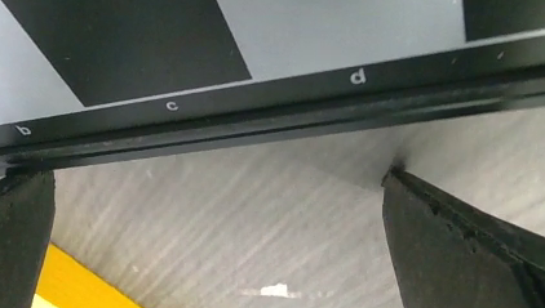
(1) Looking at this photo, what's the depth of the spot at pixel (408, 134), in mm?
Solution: Roughly 139 mm from the viewpoint.
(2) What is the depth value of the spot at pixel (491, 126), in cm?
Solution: 13.4 cm from the camera.
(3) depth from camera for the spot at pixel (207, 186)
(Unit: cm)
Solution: Looks like 16.3 cm.
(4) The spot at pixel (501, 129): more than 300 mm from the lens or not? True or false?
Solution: False.
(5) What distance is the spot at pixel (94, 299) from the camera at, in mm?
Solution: Around 217 mm.
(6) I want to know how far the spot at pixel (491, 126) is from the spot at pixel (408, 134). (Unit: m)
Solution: They're about 0.019 m apart.
